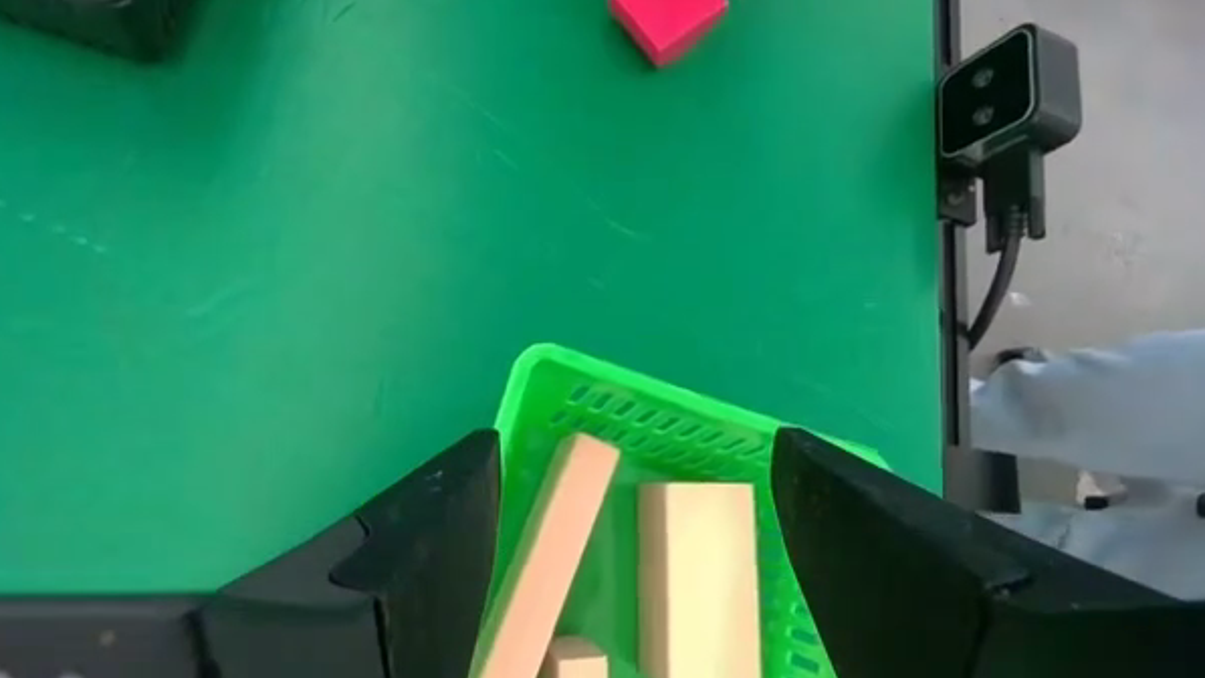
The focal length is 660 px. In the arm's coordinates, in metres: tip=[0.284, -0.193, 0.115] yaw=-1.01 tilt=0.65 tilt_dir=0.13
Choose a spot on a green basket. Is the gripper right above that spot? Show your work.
Green basket: at (592, 378)
Where the gripper would land: (526, 485)
Offset right in the picture ~ 0.009 m
Offset up in the picture ~ 0.026 m
Picture right, in the arm's axes = (cos(yaw), sin(yaw)) = (cos(-1.01), sin(-1.01)) = (0.532, -0.847)
Picture up, in the arm's axes = (-sin(yaw), cos(yaw)) = (0.847, 0.532)
Move = offset right * picture right + offset up * picture up = 0.009 * (0.532, -0.847) + 0.026 * (0.847, 0.532) = (0.027, 0.006) m
Goal = tip + move = (0.284, -0.193) + (0.027, 0.006) = (0.311, -0.187) m
Length of the move = sqrt(0.027**2 + 0.006**2) = 0.028 m
Lined up (within 0.02 m)? 0.028 >= 0.02, so no
